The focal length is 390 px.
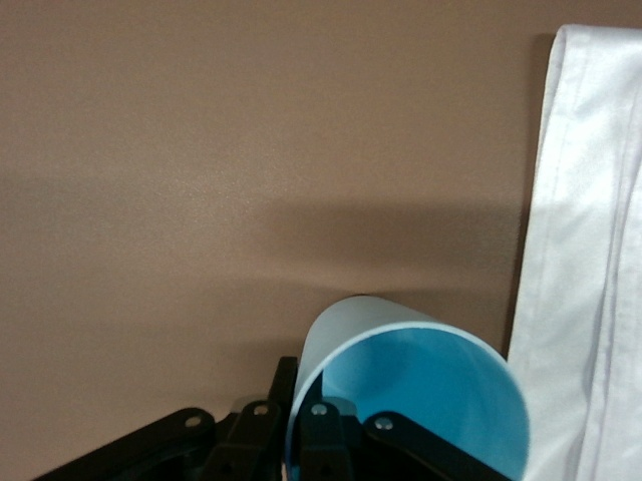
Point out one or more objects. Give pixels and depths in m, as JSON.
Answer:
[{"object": "blue cup", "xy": [421, 391], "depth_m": 0.182}]

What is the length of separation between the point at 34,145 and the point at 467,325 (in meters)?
0.234

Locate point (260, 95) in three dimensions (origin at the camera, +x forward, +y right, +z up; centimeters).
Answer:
(18.9, -3.1, 7.3)

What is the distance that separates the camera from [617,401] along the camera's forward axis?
0.195 metres

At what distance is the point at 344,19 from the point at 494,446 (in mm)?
193

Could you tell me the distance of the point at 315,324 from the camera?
7.40 inches

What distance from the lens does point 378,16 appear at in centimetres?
18.6

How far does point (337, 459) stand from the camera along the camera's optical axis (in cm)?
8.9

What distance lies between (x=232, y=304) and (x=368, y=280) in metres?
0.070

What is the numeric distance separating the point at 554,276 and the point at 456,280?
48 millimetres

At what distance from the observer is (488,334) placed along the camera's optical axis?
0.196 m

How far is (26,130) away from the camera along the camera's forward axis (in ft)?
0.625

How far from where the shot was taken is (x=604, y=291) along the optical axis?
7.54 inches

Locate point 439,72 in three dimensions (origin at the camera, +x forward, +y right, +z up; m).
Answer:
(0.187, 0.056, 0.084)

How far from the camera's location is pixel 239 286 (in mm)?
195
